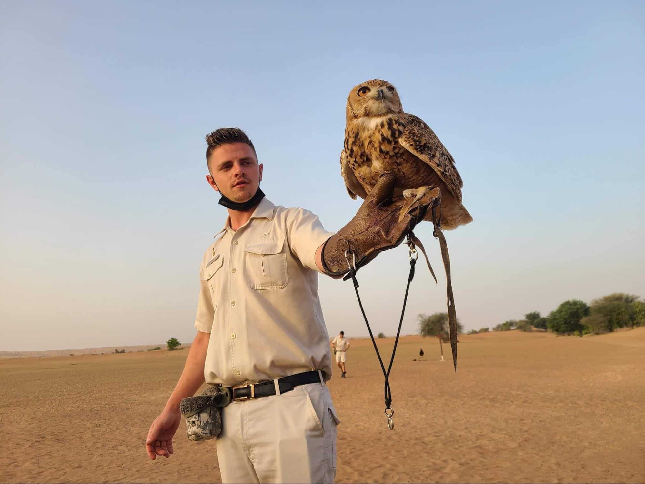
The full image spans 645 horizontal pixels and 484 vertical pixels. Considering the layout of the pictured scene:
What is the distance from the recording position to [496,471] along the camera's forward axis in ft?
23.8

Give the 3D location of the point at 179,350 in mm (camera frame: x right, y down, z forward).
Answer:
(-14323, 10872, 47812)

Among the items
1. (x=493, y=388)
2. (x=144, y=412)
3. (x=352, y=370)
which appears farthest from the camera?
(x=352, y=370)

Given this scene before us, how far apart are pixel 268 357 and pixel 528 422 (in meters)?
10.3

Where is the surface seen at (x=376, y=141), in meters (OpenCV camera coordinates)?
(0.27, -0.50, 2.37)

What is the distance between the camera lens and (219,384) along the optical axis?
2297mm

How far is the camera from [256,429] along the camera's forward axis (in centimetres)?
204

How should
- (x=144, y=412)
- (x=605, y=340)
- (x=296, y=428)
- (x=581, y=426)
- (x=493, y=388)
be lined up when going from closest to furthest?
(x=296, y=428)
(x=581, y=426)
(x=144, y=412)
(x=493, y=388)
(x=605, y=340)

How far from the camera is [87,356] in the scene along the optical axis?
42.6 metres

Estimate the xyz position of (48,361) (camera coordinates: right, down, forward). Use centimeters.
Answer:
(-2001, 872, 3481)

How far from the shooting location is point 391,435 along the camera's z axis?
31.9 feet

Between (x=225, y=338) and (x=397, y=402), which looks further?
(x=397, y=402)

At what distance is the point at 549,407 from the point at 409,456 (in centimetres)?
577

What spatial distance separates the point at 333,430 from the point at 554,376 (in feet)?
61.8

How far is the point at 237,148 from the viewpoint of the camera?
2.37 m

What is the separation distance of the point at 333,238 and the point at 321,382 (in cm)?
70

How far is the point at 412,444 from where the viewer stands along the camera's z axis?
29.2ft

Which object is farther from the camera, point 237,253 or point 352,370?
point 352,370

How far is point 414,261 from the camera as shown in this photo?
1.79 meters

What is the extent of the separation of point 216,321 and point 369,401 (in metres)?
11.7

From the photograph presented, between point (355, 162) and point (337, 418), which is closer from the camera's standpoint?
point (337, 418)

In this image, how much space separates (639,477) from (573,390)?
8297mm

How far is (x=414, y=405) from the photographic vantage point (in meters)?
12.8
